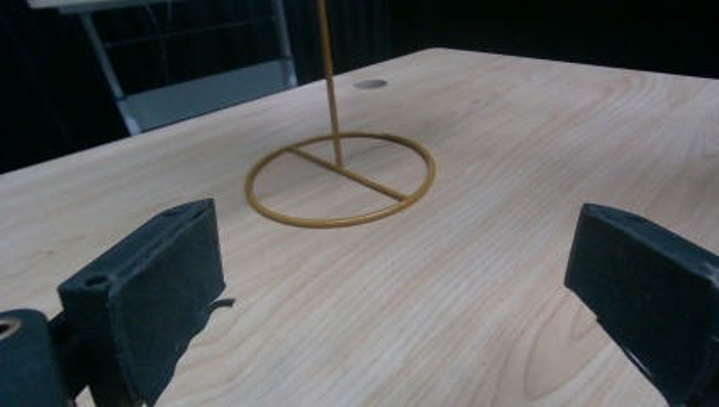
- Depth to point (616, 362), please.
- 15.5 centimetres
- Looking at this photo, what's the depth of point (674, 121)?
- 35.2 centimetres
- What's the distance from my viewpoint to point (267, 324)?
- 18.8 centimetres
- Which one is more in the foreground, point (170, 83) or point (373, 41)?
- point (170, 83)
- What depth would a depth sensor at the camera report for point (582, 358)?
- 15.8 centimetres
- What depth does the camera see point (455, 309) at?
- 18.6 centimetres
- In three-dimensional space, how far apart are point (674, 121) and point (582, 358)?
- 31.9 centimetres
